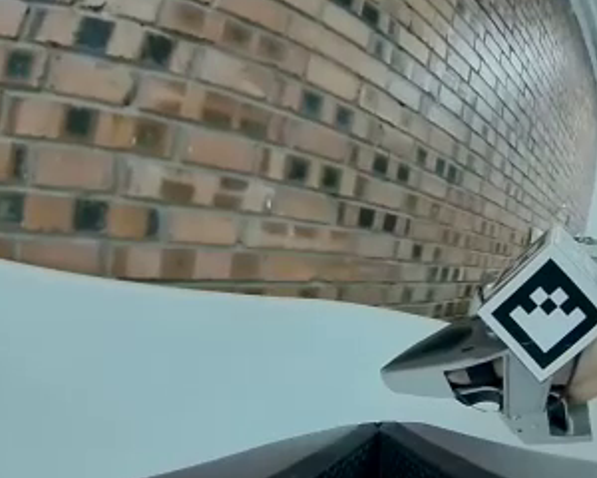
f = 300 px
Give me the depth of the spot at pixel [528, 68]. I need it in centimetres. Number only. 92.5
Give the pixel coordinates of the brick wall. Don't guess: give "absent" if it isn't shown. [158, 52]
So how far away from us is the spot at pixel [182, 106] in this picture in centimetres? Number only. 41.3
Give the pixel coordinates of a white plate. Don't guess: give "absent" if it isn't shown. absent
